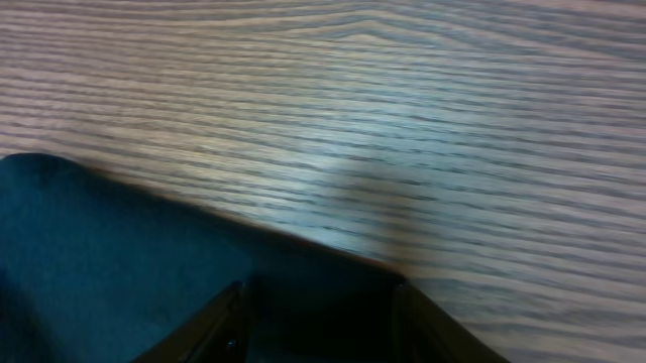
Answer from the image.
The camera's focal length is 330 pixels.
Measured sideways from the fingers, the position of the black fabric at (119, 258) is 7.4 cm to the left.
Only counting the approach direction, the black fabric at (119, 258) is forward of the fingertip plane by 2.5 cm.
